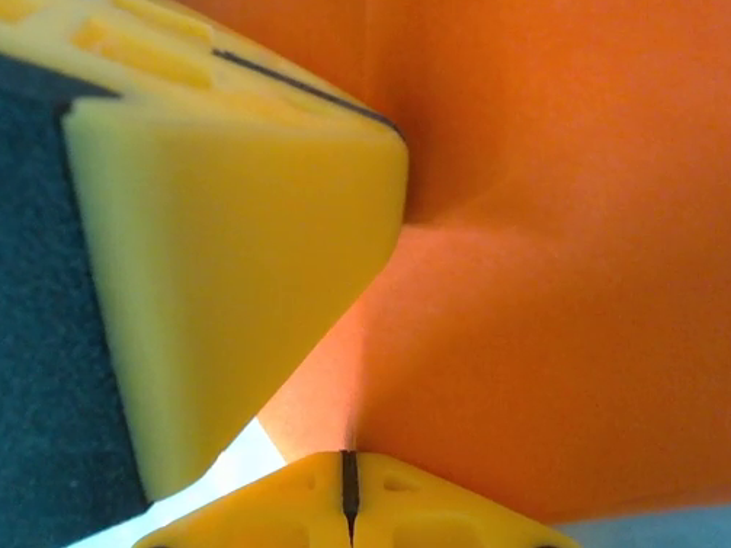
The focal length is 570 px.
Compared with point (x=74, y=492), point (x=526, y=349) is farther from the lens by 2 cm.
The camera sees the paper near (x=614, y=211) at a depth of 5 cm.
Between point (x=163, y=403) and point (x=343, y=460), the lens is nearest to point (x=163, y=403).
In the depth comparison of point (x=672, y=169) and point (x=300, y=385), the closer one is point (x=672, y=169).
In camera coordinates, point (x=308, y=412) has a depth of 9 cm.
